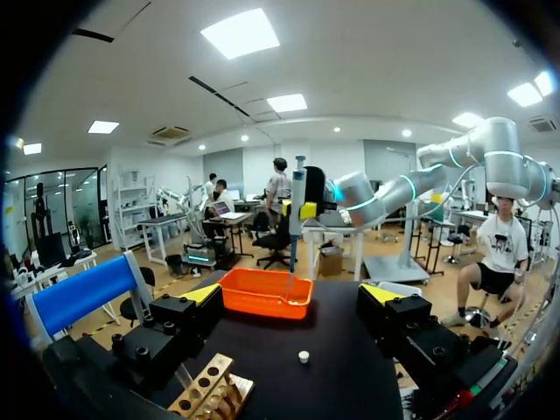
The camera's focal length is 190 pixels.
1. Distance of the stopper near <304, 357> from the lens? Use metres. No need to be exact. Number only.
0.3
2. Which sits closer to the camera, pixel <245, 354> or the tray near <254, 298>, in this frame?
pixel <245, 354>
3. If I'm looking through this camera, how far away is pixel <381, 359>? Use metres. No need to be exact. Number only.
0.3
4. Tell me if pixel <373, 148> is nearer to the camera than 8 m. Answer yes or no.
Yes
